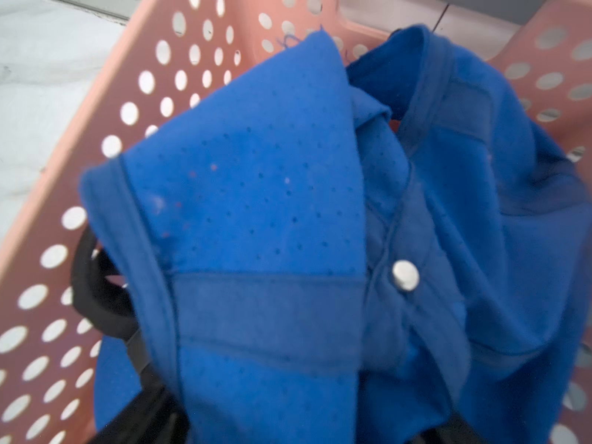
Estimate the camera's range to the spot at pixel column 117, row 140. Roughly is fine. around 4 inches
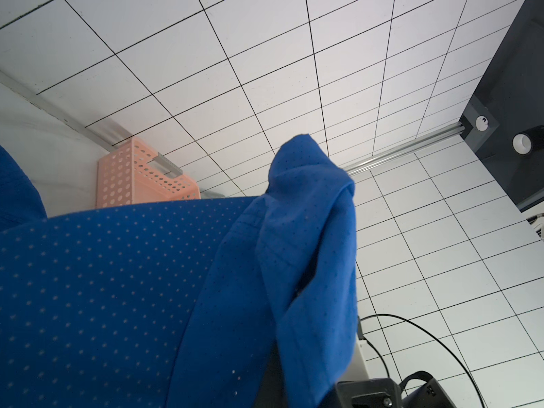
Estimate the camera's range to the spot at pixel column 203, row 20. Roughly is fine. around 14 inches
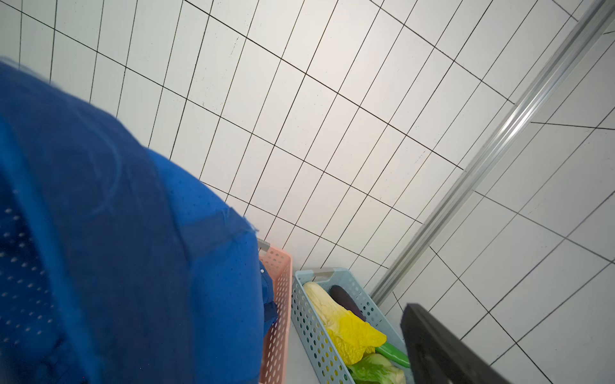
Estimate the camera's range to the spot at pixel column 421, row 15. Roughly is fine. around 17 inches
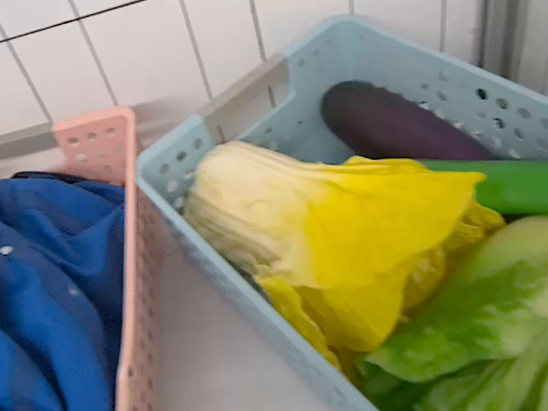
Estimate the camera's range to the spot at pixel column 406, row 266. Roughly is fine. around 11 inches
